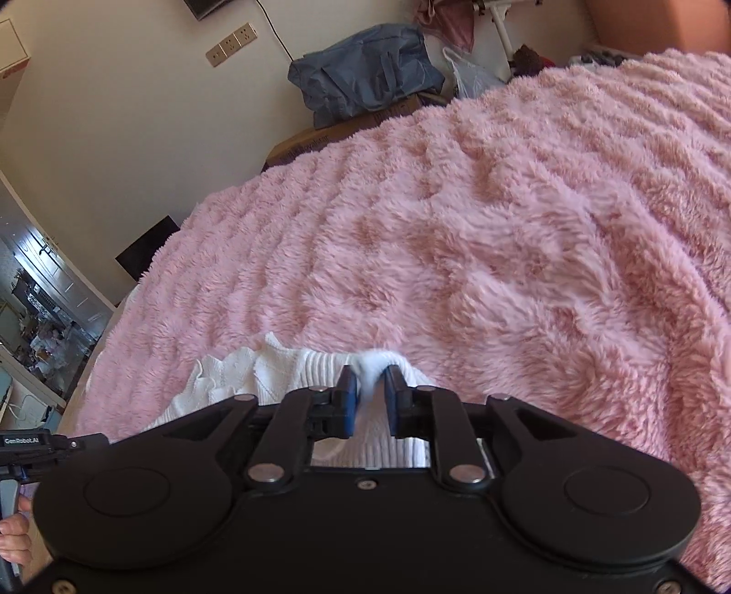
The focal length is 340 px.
**Now find how far pixel 340,258 is from pixel 496,423. Answer in millimeters.**
Approximately 262 mm.

**Estimate, in the real 3D scene, the distance from pixel 99,304 to pixel 548,208. Answer in millimeters.**
Approximately 2907 mm.

**distance from camera to pixel 548,208, in millimeters?**
Approximately 232 mm.

**Estimate the true distance between pixel 201,217 and pixel 182,216. Answer in millimeters.**
Approximately 1321 mm.

**Please identify which of pixel 99,304 and pixel 496,423 is nearest the camera.**
Pixel 496,423.

